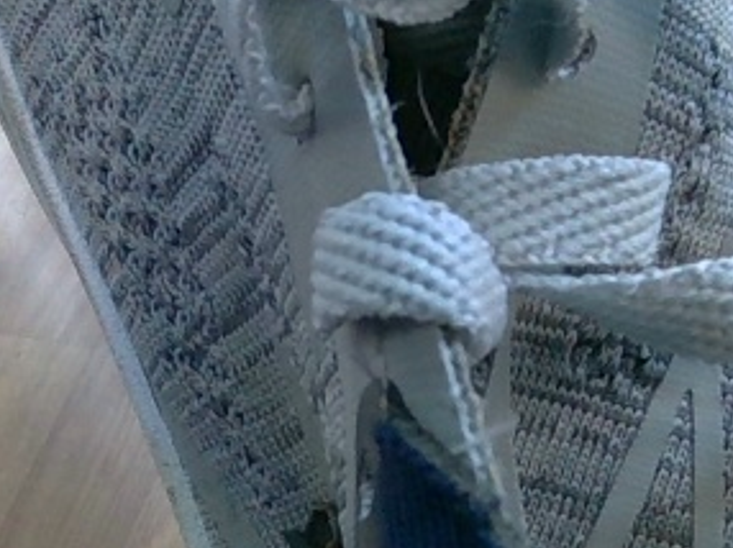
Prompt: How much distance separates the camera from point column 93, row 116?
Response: approx. 4.4 in

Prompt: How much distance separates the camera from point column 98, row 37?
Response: approx. 4.4 in

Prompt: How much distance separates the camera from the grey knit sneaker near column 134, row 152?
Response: approx. 4.4 in

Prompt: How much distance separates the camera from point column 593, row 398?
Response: approx. 3.7 in

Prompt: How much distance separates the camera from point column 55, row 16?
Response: approx. 4.5 in

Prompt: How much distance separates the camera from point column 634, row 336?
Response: approx. 3.4 in

